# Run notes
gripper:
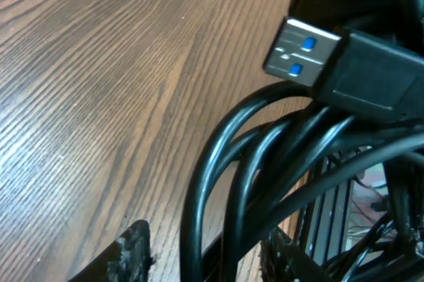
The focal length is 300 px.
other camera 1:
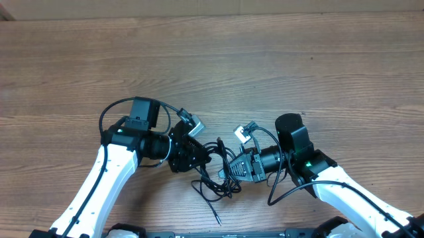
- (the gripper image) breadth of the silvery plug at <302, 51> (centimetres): 1.7
